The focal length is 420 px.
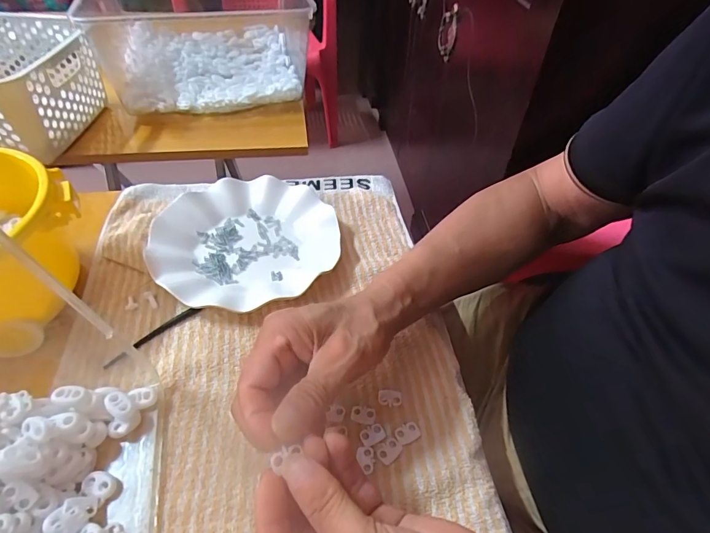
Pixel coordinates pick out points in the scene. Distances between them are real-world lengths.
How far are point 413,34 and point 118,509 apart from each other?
46.47 inches

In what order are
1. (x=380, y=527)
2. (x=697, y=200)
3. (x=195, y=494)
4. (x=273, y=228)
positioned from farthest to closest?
(x=273, y=228)
(x=195, y=494)
(x=697, y=200)
(x=380, y=527)

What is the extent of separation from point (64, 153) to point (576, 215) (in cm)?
60.7

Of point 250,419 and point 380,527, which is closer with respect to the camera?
point 380,527

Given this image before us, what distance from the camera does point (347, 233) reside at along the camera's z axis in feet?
1.50

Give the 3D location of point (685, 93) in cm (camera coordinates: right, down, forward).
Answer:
(19.5, -10.2, 24.5)

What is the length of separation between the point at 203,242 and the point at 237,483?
0.24m

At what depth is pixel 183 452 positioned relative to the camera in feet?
0.97

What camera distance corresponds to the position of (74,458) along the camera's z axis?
10.64 inches

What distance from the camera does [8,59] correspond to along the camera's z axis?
60.7 centimetres

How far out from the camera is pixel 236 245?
16.94 inches

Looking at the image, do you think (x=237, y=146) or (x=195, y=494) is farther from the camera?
(x=237, y=146)

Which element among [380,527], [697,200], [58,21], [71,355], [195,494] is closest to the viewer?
[380,527]

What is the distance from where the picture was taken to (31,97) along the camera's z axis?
0.47 meters

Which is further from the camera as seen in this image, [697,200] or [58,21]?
[58,21]

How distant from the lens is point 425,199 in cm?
125.7

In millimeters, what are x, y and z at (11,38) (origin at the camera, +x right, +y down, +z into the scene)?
(-483, -320, 586)

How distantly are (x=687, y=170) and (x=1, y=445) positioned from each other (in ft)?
1.44

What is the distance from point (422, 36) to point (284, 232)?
2.732 ft

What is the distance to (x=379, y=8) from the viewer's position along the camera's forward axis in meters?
1.46

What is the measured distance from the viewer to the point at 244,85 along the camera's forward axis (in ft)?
2.19

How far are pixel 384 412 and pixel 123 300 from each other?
0.829ft

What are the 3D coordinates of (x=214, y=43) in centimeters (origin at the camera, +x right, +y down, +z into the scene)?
(-26.9, -42.7, 80.0)
